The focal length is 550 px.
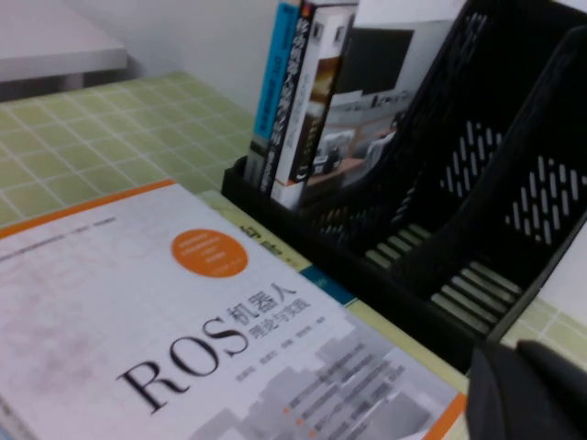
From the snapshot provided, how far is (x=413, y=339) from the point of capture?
366 mm

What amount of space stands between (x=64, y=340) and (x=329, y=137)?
23.7 centimetres

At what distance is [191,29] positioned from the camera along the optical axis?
2.481ft

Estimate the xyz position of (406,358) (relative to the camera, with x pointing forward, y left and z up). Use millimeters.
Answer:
(324, -70, -77)

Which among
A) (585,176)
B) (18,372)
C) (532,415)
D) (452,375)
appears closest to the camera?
(532,415)

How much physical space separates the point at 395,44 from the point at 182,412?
0.30 m

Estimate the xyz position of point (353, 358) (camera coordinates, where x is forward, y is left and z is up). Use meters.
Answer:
(0.310, -0.038, -0.074)

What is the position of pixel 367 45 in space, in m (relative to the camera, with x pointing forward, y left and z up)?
(0.391, -0.057, 0.127)

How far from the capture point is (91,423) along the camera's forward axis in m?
0.24

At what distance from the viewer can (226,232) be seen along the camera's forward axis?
37.3cm

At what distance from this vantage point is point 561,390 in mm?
90

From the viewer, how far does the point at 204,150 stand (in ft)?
2.04

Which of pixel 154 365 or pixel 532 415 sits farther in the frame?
pixel 154 365

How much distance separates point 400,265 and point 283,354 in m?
0.14

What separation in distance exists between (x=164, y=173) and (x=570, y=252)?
16.46 inches

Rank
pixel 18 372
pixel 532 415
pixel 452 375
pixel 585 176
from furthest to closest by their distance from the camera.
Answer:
pixel 585 176, pixel 452 375, pixel 18 372, pixel 532 415

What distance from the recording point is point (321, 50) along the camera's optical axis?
0.37 m

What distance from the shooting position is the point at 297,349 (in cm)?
30.3

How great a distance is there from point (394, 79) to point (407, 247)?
21.2cm

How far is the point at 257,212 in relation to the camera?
436 millimetres

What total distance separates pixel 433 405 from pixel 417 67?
278mm

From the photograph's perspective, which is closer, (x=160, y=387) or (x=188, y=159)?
(x=160, y=387)

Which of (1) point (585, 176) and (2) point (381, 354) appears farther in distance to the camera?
(1) point (585, 176)
